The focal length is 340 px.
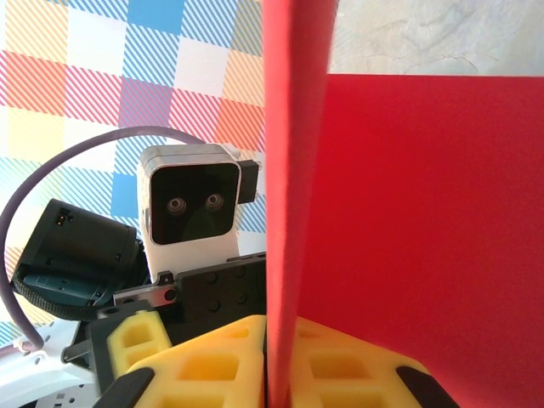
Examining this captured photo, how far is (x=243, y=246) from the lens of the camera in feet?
2.391

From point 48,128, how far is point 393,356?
0.667m

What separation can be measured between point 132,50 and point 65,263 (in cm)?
48.3

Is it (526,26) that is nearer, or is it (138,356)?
(138,356)

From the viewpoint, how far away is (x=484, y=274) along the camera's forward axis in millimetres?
141

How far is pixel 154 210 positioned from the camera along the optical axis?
0.151 meters

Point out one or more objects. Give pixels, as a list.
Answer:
- paper [408, 212]

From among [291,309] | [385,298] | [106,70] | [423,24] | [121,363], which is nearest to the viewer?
[291,309]

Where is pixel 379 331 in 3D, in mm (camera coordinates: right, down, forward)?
(50, 57, 150)

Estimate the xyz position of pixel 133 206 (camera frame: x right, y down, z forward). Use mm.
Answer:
(-260, 3, 641)

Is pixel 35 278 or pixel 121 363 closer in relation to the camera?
pixel 121 363

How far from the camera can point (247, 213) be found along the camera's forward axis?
70.7 cm

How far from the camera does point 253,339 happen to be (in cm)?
7.4

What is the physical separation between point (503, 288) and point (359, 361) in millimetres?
108

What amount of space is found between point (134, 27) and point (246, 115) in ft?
0.776

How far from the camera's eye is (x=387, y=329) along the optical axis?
0.489ft

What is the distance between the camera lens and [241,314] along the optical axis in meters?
0.180

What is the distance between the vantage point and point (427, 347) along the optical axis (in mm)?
144
